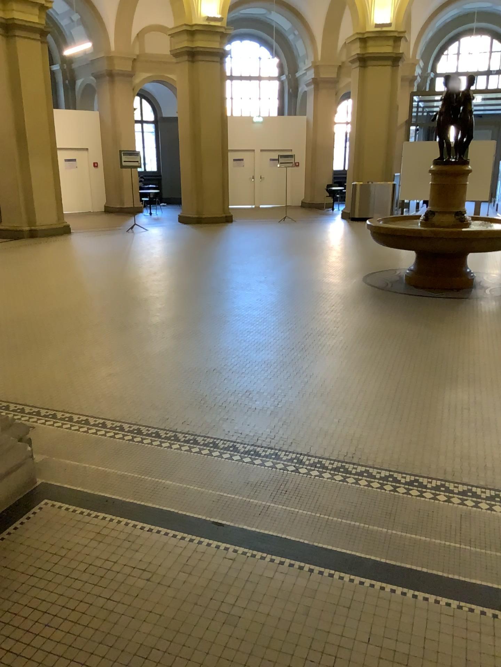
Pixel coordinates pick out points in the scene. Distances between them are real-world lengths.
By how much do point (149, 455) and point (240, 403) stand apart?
82cm

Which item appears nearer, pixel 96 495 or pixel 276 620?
pixel 276 620

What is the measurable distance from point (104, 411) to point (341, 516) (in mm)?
1753

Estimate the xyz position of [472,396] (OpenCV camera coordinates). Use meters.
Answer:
(1.51, 0.47, 3.76)

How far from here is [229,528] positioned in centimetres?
241

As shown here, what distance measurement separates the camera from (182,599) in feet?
6.66

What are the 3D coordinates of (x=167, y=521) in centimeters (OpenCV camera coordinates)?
(-37, 87, 246)

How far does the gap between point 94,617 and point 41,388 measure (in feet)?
7.44

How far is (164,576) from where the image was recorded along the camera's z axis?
7.03ft

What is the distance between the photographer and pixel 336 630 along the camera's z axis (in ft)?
6.24

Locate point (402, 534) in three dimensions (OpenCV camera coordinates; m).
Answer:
(0.65, 0.89, 2.38)

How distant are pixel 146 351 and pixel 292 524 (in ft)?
8.26

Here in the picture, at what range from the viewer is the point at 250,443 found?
318 centimetres

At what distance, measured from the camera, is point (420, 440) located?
3.19 m

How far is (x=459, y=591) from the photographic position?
205 cm

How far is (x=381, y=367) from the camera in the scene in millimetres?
4297

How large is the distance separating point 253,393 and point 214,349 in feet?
3.12

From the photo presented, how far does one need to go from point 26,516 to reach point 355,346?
302 centimetres

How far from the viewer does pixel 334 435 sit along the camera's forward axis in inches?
129
